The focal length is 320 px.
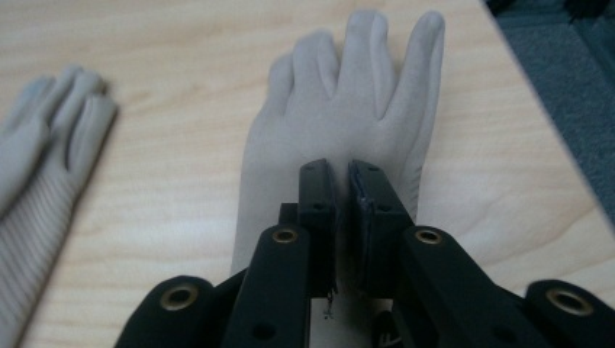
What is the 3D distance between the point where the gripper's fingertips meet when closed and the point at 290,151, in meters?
0.02

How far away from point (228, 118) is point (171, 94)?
0.05 m

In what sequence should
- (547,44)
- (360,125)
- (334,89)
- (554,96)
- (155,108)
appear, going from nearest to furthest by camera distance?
(360,125), (334,89), (155,108), (554,96), (547,44)

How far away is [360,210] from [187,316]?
43mm

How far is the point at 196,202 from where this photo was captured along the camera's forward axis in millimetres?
159

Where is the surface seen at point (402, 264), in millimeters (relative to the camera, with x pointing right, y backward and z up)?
(20, -65, -19)

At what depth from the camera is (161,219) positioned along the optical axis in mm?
157

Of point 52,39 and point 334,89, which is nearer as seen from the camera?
point 334,89

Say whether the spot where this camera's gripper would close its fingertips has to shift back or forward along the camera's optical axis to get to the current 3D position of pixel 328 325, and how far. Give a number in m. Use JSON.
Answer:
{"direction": "back", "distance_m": 0.033}

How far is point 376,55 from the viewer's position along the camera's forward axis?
13.7cm

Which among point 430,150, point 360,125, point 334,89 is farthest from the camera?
point 430,150

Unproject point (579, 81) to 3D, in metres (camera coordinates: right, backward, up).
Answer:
(0.809, -0.929, 0.272)

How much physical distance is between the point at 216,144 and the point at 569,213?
17.0 centimetres

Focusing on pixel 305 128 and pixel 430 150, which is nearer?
pixel 305 128

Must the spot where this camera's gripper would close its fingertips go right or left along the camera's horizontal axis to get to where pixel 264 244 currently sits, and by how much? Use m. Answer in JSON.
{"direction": "left", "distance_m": 0.017}

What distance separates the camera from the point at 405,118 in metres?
0.11

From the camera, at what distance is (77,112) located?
0.618 ft

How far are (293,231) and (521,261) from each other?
10.6 centimetres

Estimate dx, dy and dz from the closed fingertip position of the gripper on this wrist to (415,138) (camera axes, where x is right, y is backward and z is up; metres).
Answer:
(0.030, -0.001, 0.019)

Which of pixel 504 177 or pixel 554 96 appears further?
pixel 554 96

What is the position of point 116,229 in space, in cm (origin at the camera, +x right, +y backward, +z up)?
(-9.5, -15.7, -2.8)

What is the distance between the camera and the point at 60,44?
0.851 feet

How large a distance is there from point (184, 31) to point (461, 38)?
0.649 feet

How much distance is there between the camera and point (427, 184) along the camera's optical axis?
145mm

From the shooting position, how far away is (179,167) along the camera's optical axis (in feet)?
0.56

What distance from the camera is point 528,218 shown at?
13.1cm

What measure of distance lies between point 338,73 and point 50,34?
0.918 ft
